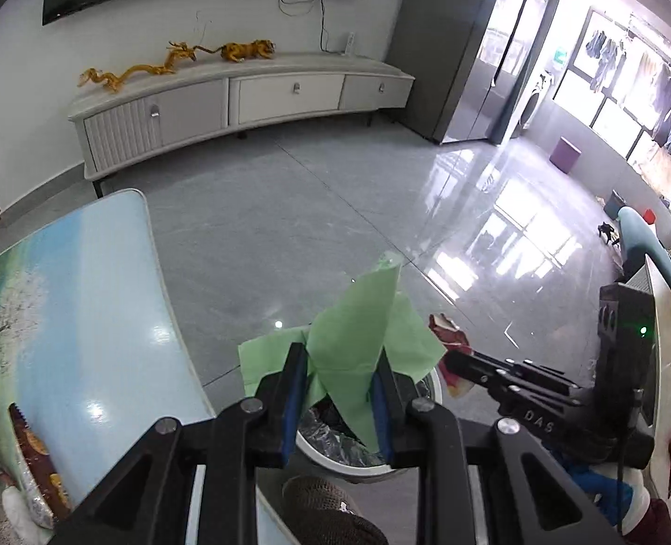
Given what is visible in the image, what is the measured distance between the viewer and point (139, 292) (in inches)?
7.93

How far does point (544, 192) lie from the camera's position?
5.817ft

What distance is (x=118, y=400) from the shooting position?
5.75 inches

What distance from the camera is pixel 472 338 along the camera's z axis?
0.795 meters

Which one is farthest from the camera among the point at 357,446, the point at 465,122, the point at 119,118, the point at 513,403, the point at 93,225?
the point at 465,122

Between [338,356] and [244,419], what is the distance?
1.77 inches

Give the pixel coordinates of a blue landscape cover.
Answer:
(75, 316)

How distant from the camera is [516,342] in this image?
0.818 m

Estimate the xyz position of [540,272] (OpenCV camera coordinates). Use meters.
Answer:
(0.955, -0.004, 1.090)

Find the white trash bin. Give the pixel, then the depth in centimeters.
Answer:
(370, 472), 30.5 centimeters

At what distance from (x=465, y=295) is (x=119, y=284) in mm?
941

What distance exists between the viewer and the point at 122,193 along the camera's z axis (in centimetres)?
26.4

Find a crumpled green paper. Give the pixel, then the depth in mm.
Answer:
(360,329), 102 mm

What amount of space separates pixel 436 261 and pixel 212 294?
737 mm

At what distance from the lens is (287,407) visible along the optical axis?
0.078 metres

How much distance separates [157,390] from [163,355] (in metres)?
0.027

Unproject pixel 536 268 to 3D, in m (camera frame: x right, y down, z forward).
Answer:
(0.935, -0.024, 1.100)

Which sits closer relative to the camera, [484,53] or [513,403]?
[513,403]

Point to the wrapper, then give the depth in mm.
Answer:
(448, 333), 207 mm

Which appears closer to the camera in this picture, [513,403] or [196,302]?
[513,403]

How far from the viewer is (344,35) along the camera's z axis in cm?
124.9

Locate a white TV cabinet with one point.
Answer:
(247, 96)
